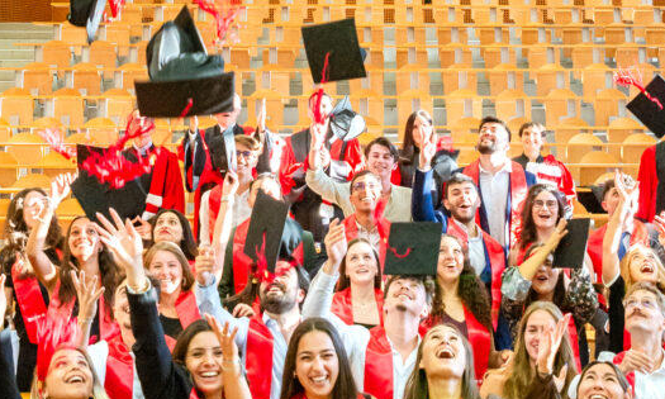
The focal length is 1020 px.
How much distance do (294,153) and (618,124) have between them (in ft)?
11.9

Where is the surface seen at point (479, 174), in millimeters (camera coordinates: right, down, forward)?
(587, -99, 4094)

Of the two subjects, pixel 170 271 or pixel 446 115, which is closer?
pixel 170 271

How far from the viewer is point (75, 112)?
25.6 feet

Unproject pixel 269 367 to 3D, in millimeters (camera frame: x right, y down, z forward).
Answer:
(-185, 492, 2943)

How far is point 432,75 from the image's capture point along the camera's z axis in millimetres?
9010

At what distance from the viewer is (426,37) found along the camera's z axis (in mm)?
9817

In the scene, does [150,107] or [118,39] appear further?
[118,39]

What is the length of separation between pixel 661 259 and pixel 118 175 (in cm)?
219

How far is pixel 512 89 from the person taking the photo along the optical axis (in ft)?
28.2

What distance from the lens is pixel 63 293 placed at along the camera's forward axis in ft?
11.0

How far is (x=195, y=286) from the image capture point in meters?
3.05

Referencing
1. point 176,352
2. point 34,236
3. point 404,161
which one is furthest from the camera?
point 404,161

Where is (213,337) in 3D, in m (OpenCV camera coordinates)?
(-0.29, 0.33, 2.44)

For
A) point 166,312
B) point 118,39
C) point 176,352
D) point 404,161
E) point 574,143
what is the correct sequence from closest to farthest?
point 176,352 < point 166,312 < point 404,161 < point 574,143 < point 118,39

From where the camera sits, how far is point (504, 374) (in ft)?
8.77

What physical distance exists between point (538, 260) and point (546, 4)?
944cm

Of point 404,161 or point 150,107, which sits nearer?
point 150,107

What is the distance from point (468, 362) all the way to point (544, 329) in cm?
26

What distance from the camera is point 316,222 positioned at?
166 inches

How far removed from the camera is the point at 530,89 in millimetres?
8930

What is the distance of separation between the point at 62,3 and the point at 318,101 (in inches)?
380

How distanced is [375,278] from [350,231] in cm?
47
